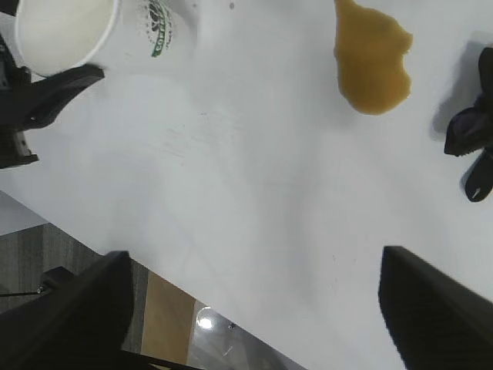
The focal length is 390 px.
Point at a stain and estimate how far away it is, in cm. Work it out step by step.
Position in the image: (372, 42)
Edge pixels: (336, 57), (403, 58)
Size in pixels = √((403 − 336)² + (58 − 57)²) = 67 px
Actual size ≈ 5.3 cm
Distance from the camera = focal length × actual size / size in pixels = 390 × 5.3 / 67 = 30.9 cm
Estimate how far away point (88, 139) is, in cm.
49.6
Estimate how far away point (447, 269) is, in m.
0.310
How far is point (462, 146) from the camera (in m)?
0.258
